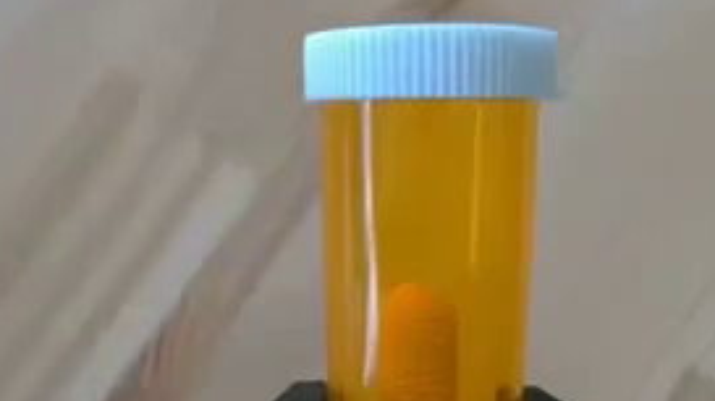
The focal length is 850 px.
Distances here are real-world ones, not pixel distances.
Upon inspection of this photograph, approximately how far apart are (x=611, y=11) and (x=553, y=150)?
0.113ft

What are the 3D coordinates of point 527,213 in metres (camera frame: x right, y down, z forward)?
(0.019, 0.002, 0.094)

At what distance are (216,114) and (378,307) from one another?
0.100 metres

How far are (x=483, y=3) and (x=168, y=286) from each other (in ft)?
0.298

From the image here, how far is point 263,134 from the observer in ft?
0.592

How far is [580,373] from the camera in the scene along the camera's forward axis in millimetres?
175

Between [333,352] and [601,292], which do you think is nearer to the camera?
[333,352]

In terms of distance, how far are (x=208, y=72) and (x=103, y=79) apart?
0.86 inches

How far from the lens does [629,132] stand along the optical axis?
0.186 meters

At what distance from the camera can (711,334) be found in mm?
179

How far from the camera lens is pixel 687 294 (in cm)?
18.0

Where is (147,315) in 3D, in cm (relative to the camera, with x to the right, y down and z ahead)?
(-4.3, 2.4, 17.2)

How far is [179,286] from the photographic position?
173 mm

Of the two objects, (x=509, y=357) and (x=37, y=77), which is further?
(x=37, y=77)

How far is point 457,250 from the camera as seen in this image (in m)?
0.089

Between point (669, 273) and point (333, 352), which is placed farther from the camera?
point (669, 273)

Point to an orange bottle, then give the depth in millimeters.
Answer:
(425, 313), 89 millimeters

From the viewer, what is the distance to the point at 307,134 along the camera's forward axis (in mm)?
181
